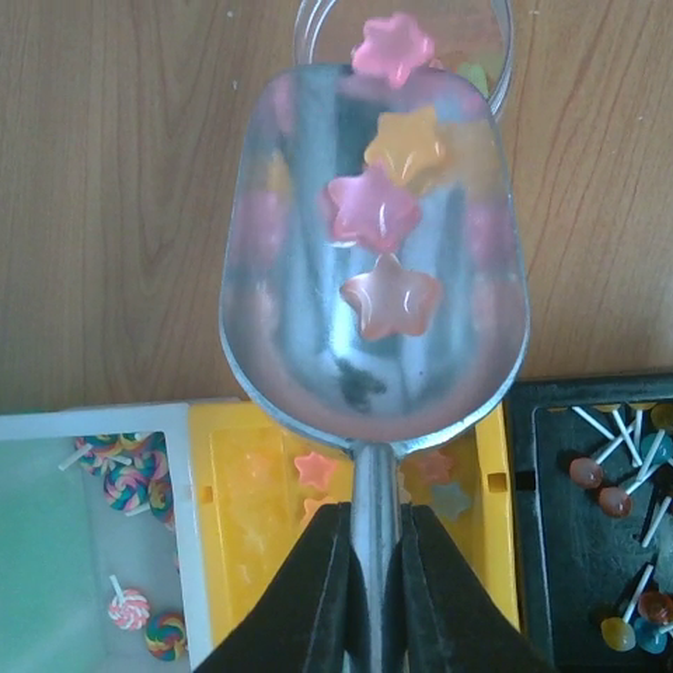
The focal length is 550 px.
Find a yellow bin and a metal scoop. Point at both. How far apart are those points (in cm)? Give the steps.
Yellow bin: pixel (255, 505), depth: about 23.4 cm
Metal scoop: pixel (383, 398), depth: about 10.2 cm
Difference across the image: about 7.9 cm
Depth difference = 23.4 - 10.2 = 13.2 cm
Straight-line distance = sqrt(difference across the image^2 + depth difference^2) = sqrt(7.9^2 + 13.2^2) = 15.4 cm
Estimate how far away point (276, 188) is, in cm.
12.3
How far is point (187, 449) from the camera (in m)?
0.213
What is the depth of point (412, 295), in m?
0.113
